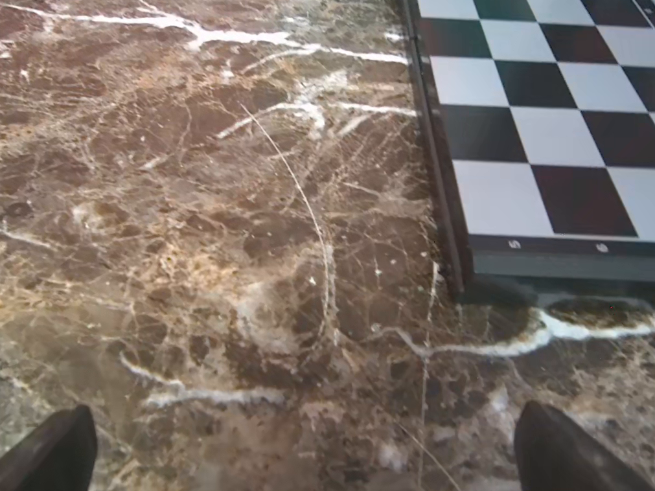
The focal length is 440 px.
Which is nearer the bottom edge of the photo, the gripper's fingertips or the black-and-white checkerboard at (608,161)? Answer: The gripper's fingertips.
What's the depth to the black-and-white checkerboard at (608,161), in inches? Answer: 7.2 in.
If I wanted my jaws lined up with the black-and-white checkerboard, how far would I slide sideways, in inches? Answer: Right: 5.1 in.
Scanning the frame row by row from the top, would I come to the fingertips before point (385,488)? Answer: Yes.
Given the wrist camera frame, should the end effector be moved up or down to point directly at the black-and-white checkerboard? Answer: Up.
